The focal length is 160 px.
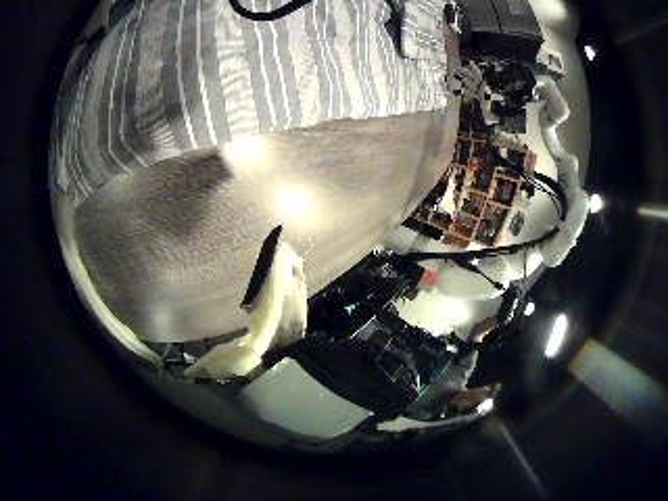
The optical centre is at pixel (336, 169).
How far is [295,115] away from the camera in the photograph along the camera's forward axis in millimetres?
134

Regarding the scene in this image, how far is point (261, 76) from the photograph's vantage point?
10.8cm

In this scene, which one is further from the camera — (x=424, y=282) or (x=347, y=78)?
(x=424, y=282)

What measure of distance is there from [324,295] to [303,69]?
0.560m

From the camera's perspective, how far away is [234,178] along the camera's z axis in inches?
4.91

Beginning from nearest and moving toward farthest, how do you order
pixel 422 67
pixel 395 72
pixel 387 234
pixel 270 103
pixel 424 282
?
pixel 270 103 → pixel 395 72 → pixel 422 67 → pixel 387 234 → pixel 424 282

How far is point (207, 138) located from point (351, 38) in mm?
182

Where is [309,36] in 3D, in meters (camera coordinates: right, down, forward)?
(-0.025, -0.127, 0.121)

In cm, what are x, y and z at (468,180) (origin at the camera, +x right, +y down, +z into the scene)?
(183.1, 16.1, 177.7)

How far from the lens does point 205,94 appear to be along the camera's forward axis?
84 millimetres

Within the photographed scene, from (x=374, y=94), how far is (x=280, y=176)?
15.7cm

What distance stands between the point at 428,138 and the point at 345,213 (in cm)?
33.8

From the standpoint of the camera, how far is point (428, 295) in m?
2.311

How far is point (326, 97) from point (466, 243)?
2.990 m

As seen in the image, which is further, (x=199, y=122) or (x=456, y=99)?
(x=456, y=99)

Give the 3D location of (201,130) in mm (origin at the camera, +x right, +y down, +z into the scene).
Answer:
(-97, -28, 89)

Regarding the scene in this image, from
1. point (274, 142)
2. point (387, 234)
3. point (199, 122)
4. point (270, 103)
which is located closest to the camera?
point (199, 122)

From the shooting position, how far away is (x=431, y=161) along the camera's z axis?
1.515 feet

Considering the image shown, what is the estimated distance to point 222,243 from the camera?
12.5cm

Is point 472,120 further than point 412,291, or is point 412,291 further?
point 412,291

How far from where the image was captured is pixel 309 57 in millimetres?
129

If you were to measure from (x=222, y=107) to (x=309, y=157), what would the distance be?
100mm

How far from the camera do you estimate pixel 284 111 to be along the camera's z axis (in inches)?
5.02
